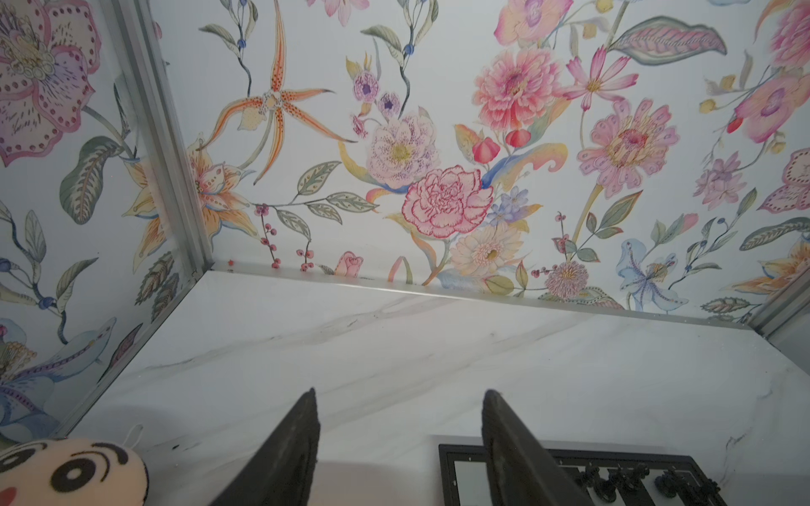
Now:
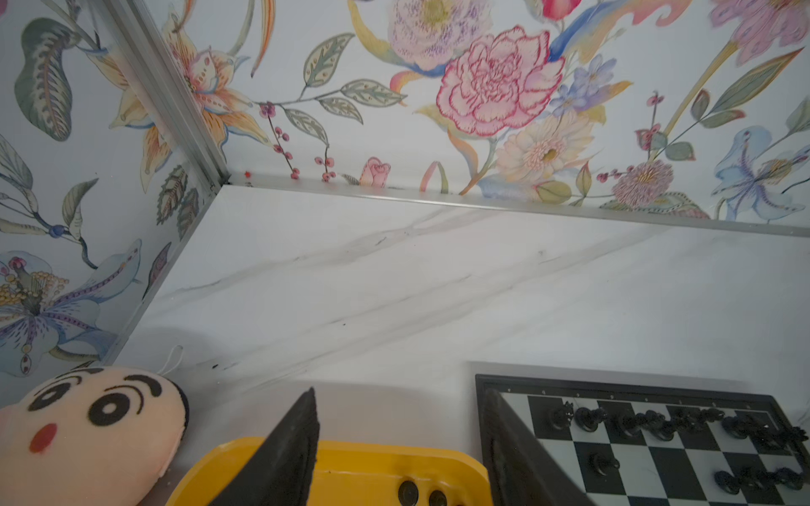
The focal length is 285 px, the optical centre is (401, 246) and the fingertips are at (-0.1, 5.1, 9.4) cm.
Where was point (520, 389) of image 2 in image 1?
[479, 458]
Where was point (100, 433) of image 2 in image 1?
[61, 497]
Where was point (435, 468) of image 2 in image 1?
out of view
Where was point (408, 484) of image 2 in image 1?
out of view
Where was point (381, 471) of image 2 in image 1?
out of view
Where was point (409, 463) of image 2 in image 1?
out of view
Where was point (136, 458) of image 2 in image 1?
out of view
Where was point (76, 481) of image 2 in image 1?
out of view
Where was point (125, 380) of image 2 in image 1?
[92, 446]
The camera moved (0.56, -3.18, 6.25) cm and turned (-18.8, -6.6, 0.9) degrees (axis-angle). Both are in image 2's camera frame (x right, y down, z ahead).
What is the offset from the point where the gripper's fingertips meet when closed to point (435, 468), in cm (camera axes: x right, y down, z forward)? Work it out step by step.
In image 1: out of view, so can't triangulate
Depth by eye ≈ 23.7 cm
Right of the camera ≈ 2.8 cm
Down from the camera ≈ 17.3 cm
From the fingertips = (right, down, depth) − fingertips = (2.8, 17.3, 23.7) − (-0.1, 5.1, 9.4) = (2.9, 12.2, 14.3) cm
If I closed now, would that point be between the fingertips? no
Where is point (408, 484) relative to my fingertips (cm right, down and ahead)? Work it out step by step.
In image 1: out of view, so can't triangulate
Depth by eye ≈ 24.4 cm
Right of the camera ≈ 0.6 cm
Down from the camera ≈ 19.2 cm
From the fingertips = (right, down, depth) − fingertips = (0.6, 19.2, 24.4) − (-0.1, 5.1, 9.4) = (0.7, 14.1, 15.0) cm
If I closed now, would that point be between the fingertips? no
